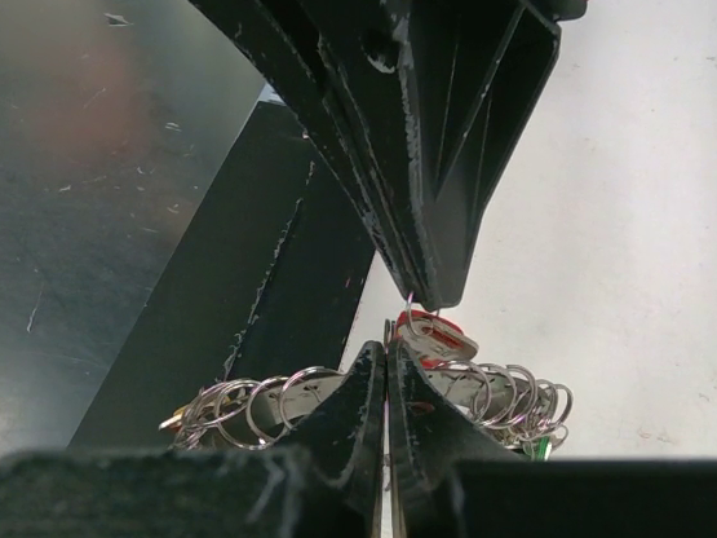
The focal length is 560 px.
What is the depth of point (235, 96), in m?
0.45
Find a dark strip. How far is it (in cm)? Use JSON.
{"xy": [252, 299], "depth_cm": 36.1}
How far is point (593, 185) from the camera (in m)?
0.43
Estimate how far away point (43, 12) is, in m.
0.49
